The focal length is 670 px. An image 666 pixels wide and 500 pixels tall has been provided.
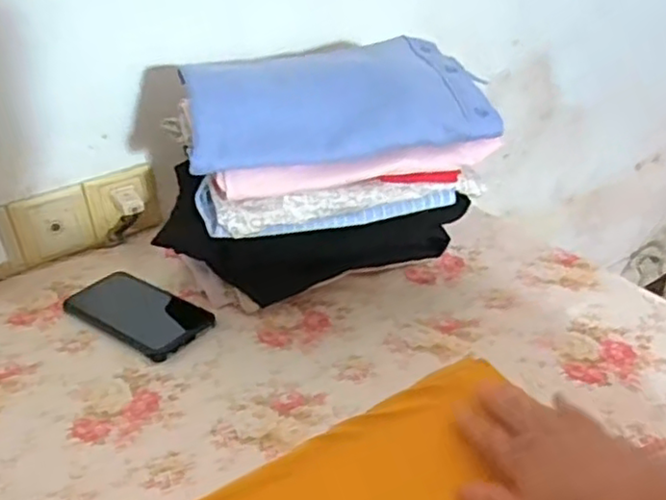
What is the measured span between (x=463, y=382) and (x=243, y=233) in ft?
0.762

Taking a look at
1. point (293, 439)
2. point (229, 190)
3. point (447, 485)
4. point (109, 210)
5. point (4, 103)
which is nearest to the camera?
point (447, 485)

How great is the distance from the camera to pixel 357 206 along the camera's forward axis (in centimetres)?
63.1

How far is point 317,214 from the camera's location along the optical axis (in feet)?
2.042

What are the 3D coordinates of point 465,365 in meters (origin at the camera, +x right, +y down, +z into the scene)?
(0.117, 0.102, 0.589)

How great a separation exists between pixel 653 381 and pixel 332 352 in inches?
11.33

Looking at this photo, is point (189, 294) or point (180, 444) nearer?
point (180, 444)

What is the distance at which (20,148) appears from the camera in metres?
0.768

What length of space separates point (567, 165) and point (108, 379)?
1.163 m

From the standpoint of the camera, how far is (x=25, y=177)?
777 mm

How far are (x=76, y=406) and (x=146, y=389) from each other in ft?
0.198

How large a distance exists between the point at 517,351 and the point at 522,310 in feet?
0.214

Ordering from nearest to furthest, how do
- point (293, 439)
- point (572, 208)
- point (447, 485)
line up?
1. point (447, 485)
2. point (293, 439)
3. point (572, 208)

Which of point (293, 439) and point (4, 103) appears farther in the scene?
point (4, 103)

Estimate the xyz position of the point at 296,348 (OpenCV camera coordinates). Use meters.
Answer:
(-0.035, 0.095, 0.641)

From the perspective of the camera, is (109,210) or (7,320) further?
(109,210)

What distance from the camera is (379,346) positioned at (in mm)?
640

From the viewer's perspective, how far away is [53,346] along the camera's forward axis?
2.165ft

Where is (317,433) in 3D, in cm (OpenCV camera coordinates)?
(-1.3, 15.0, 54.7)

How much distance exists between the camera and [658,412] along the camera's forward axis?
1.828 feet

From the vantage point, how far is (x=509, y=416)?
1.651 ft

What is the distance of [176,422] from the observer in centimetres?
56.4

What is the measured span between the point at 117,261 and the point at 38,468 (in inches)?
12.12
